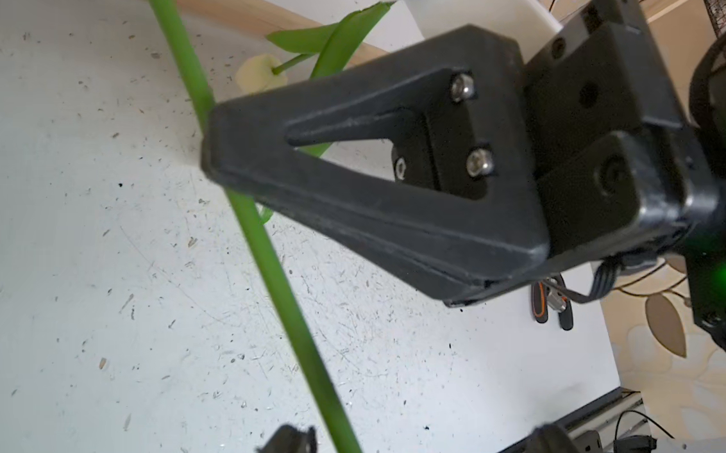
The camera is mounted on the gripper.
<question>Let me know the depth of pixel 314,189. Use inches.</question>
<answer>4 in.</answer>
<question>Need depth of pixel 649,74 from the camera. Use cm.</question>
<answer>9 cm.</answer>
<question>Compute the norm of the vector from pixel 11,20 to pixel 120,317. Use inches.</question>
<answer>8 in.</answer>
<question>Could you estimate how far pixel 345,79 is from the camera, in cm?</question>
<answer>10 cm.</answer>
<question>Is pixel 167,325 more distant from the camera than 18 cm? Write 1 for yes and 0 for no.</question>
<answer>1</answer>
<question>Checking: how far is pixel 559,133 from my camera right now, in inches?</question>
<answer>4 in.</answer>
